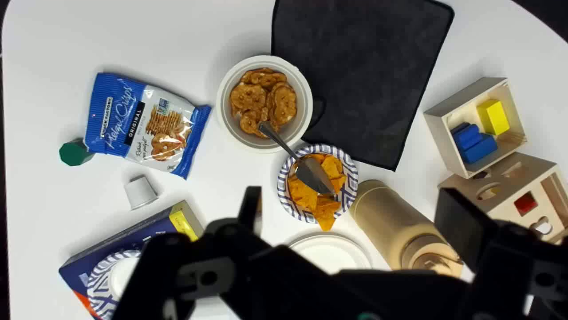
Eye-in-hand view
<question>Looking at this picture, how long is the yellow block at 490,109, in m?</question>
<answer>around 0.068 metres</answer>
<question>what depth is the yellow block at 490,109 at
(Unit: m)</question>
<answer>around 0.598 metres</answer>
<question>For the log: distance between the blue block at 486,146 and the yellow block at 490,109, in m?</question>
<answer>around 0.068 metres</answer>
